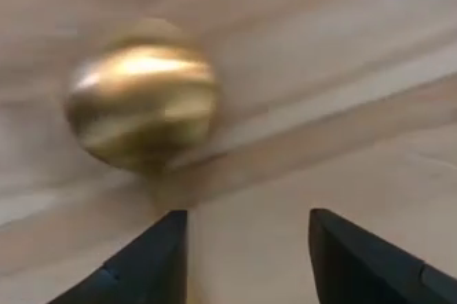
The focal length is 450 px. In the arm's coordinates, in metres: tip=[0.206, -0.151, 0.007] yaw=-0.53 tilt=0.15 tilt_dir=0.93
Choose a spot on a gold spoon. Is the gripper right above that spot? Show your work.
Gold spoon: at (143, 99)
Going straight down, the gripper lands at: (245, 203)
Error right in the image ≈ -0.026 m
Error up in the image ≈ 0.031 m
Image right, in the arm's axes = (cos(yaw), sin(yaw)) = (cos(-0.53), sin(-0.53)) = (0.863, -0.506)
Image up, in the arm's axes = (-sin(yaw), cos(yaw)) = (0.506, 0.863)
Move = error right × image right + error up × image up = -0.026 × (0.863, -0.506) + 0.031 × (0.506, 0.863) = (-0.007, 0.040) m
Goal = tip + move = (0.206, -0.151) + (-0.007, 0.040) = (0.199, -0.111) m
Length of the move = √((-0.007)² + 0.040²) = 0.041 m
Lined up (within 0.02 m)? 0.041 ≥ 0.02, so no
